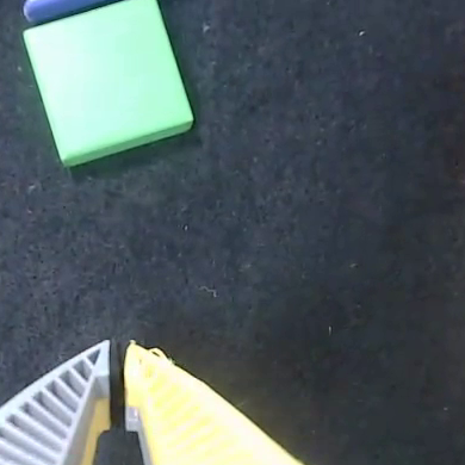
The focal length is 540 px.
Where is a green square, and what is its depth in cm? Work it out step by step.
Pixel: (107, 78)
Edge pixels: (41, 100), (175, 59)
Size in the image = √((175 − 41)² + (100 − 59)²) = 140 px
True size ≈ 3.9 cm
Distance from the camera = focal length × true size ÷ size in the image = 540 × 3.9 ÷ 140 = 15.0 cm
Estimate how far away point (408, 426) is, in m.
0.15
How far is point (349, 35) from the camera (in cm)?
16.0
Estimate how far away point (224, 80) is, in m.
0.16
